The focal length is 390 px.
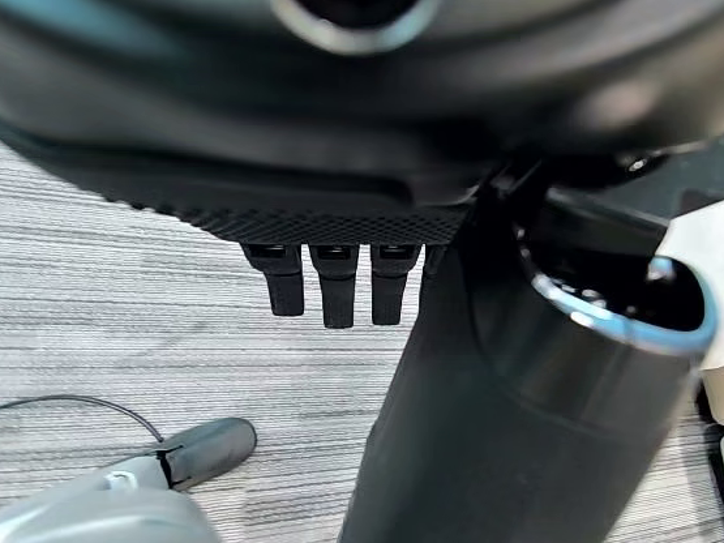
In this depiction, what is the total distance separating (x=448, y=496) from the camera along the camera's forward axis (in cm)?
7.1

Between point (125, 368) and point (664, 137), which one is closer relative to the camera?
point (664, 137)

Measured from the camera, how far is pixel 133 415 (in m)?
0.537

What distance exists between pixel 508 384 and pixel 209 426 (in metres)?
0.568

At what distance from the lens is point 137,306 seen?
0.573 meters

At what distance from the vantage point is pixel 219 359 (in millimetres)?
581

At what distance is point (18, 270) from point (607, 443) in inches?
27.75

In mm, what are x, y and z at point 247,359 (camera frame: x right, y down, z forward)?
(-171, 132, 590)

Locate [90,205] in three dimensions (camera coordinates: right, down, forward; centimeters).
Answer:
(-39.6, -9.5, 59.4)

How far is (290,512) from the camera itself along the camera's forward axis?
0.560 meters

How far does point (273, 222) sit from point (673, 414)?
7.5cm

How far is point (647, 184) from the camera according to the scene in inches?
2.22

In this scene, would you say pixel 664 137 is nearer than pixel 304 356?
Yes

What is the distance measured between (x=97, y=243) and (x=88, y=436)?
0.265m

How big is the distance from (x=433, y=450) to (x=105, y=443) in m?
0.608

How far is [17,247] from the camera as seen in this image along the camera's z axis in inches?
21.92

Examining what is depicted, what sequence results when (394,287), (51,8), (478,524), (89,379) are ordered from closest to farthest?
(51,8) < (478,524) < (394,287) < (89,379)

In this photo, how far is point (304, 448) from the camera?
0.584m

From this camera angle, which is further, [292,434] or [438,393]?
[292,434]

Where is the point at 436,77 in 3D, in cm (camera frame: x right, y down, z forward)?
(0.9, -2.3, 4.7)

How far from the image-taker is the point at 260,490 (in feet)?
1.827

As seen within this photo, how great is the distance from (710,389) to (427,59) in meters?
1.062

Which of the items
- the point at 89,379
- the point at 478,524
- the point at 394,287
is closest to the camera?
the point at 478,524
